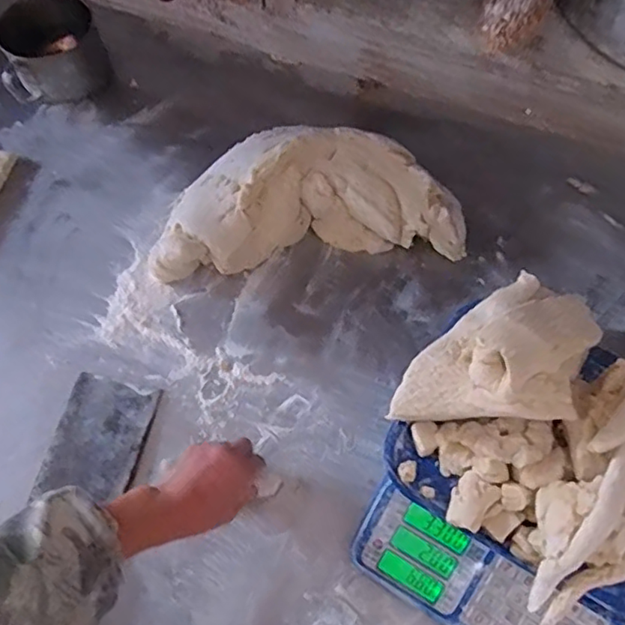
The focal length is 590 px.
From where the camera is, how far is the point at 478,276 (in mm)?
773

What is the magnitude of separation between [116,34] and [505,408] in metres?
0.86

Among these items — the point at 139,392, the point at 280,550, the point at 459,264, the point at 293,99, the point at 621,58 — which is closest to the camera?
the point at 621,58

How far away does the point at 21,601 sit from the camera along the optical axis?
1.291 ft

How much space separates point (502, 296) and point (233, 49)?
2.283 feet

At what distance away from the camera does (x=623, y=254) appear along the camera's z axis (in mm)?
807

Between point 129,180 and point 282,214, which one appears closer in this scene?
point 282,214

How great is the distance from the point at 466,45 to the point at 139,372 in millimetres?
508

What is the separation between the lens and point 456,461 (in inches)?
21.82

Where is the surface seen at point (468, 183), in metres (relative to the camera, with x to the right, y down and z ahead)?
(0.233, -0.194, 0.882)

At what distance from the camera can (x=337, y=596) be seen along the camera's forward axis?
61.2 centimetres

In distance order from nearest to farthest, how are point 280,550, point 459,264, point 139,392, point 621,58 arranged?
point 621,58 → point 280,550 → point 139,392 → point 459,264

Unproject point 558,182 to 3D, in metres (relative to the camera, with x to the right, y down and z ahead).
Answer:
(0.360, -0.190, 0.862)

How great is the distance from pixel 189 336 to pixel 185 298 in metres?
0.06

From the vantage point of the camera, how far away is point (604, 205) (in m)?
0.84

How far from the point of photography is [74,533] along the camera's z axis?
0.46m

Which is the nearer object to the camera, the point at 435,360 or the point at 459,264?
the point at 435,360

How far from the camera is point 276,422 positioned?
0.70 metres

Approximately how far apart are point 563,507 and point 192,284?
51.3 cm

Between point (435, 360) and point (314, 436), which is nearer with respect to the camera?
point (435, 360)

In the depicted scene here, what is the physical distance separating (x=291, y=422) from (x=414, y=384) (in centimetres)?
21.9

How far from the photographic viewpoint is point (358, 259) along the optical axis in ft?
2.62

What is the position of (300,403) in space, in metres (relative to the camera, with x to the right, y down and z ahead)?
(-0.015, 0.109, 0.707)
